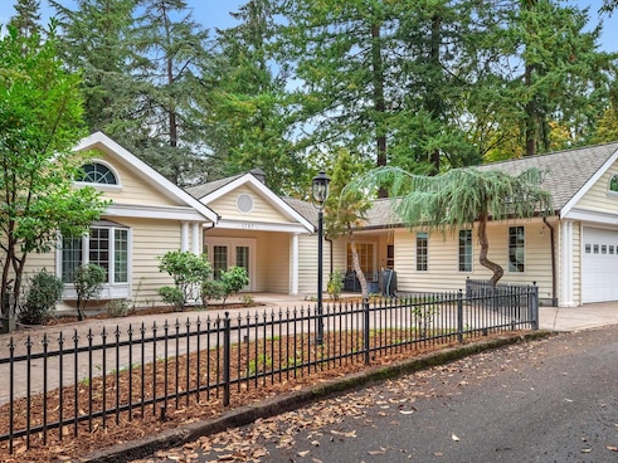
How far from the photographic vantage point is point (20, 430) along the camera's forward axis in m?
4.12

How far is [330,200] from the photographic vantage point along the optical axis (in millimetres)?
16900

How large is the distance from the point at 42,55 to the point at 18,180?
256 centimetres

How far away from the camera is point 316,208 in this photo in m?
23.5

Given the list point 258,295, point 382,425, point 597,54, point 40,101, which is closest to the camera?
point 382,425

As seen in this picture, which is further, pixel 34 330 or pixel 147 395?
pixel 34 330

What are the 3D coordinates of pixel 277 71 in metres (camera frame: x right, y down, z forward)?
(-2.00, -10.27, 32.39)

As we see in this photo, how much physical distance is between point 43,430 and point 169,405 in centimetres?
128

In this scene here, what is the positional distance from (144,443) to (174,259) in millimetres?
10015

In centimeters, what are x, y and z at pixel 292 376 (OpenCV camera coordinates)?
(-19, 175, 614)

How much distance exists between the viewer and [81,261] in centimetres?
1320

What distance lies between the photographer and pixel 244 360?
6.94 metres

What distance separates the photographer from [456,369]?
7.15 meters

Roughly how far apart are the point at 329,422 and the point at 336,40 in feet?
88.4

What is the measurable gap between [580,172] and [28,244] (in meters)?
15.2

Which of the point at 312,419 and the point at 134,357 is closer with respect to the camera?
the point at 312,419

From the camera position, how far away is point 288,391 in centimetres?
556

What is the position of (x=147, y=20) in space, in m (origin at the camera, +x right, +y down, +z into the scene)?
(-10.00, -13.12, 31.66)

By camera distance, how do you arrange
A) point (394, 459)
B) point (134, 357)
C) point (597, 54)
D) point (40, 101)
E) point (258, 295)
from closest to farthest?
point (394, 459) < point (134, 357) < point (40, 101) < point (258, 295) < point (597, 54)

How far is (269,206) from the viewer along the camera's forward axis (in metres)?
18.5

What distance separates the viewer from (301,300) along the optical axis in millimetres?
17207

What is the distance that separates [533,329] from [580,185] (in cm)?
672

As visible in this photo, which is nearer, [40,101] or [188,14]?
[40,101]
